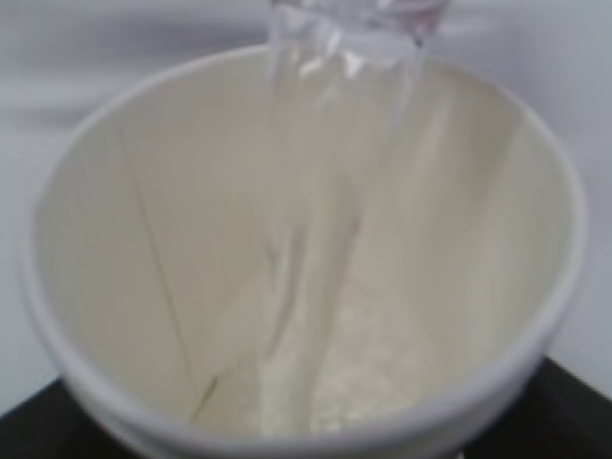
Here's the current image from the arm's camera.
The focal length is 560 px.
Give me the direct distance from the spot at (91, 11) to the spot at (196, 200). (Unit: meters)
Approximately 0.269 m.

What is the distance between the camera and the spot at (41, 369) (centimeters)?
Depth: 16.2 cm.

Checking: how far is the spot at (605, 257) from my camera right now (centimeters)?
It's 19.9 cm away.

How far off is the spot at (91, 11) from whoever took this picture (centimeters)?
I'd estimate 32.4 cm.

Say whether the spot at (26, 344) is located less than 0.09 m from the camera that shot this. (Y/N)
N

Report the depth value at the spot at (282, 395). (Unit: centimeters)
Close to 14.3 cm.

